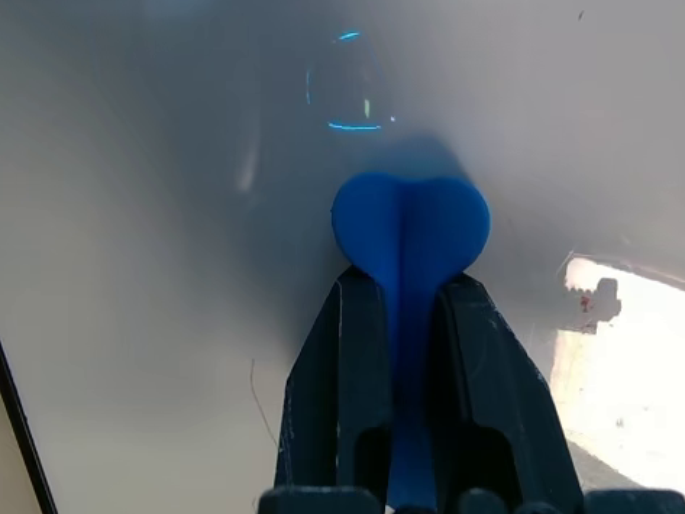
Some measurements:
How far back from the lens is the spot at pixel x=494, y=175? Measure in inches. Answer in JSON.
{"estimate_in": 4.7}
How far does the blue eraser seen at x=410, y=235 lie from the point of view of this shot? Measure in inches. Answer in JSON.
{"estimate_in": 4.2}
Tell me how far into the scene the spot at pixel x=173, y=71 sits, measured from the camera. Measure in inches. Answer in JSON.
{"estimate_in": 4.4}
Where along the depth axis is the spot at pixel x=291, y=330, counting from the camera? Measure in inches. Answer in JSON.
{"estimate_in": 5.2}
